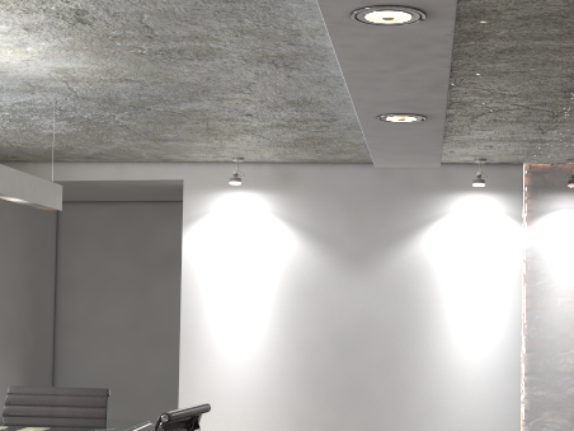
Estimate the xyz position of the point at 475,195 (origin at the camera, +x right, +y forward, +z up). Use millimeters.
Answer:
(1194, 7102, 128)

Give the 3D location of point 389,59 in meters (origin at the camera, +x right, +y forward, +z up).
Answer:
(0.33, 3.63, 0.50)

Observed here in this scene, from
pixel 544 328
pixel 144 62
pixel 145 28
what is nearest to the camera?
pixel 145 28

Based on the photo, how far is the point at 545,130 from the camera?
5.78 meters

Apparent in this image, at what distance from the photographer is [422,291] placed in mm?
7088

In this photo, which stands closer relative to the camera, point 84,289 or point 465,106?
point 465,106

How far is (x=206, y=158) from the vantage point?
7.15 metres

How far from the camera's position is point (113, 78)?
4718 mm

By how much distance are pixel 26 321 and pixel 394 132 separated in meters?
4.02

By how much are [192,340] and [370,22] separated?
4.38 meters

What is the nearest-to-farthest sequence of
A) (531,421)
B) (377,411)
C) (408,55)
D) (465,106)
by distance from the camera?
1. (408,55)
2. (465,106)
3. (531,421)
4. (377,411)

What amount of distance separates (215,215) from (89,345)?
2.04 metres

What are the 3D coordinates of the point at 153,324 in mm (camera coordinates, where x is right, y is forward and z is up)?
(-1028, 8672, -842)

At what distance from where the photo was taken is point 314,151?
676 centimetres

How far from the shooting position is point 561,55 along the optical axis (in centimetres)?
411

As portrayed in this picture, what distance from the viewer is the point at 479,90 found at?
4804mm

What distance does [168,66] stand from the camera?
448 centimetres

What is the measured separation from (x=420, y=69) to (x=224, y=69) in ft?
3.33

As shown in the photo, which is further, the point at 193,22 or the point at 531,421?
the point at 531,421

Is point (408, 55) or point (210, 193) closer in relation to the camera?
point (408, 55)

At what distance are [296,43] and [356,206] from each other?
322 cm

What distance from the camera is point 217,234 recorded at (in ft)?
23.9

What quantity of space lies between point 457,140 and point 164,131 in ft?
5.25
